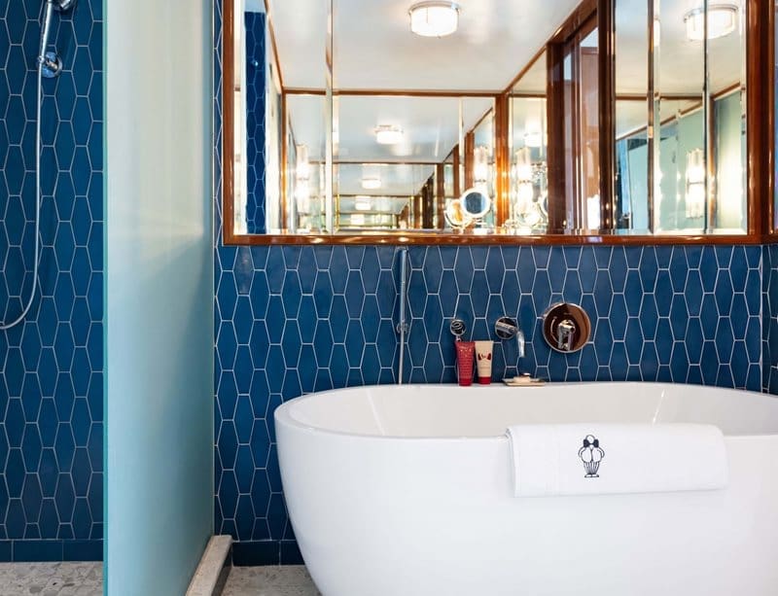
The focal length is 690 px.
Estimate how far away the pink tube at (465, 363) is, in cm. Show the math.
Endpoints: (464, 341), (465, 386)
Actual span: about 16.2 cm
Apparent span = sqrt((465 - 464)^2 + (386 - 341)^2) = 45 px
Distance from the camera = focal length * actual span / apparent span = 690 * 16.2 / 45 = 248.4 cm
